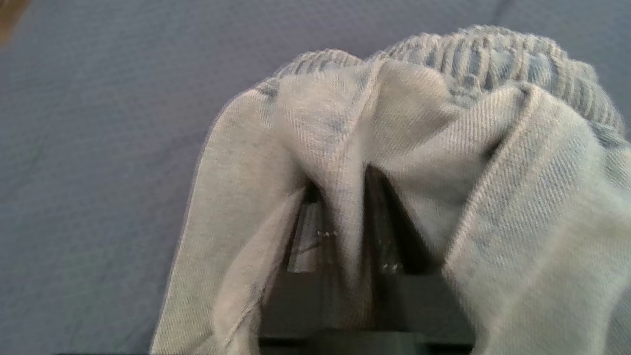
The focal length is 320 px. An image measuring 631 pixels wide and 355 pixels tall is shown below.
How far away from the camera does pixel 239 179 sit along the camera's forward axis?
137 mm

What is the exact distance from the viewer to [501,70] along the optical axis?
0.476 ft

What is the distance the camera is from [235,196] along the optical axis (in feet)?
0.446

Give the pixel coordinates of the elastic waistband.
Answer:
[473, 53]
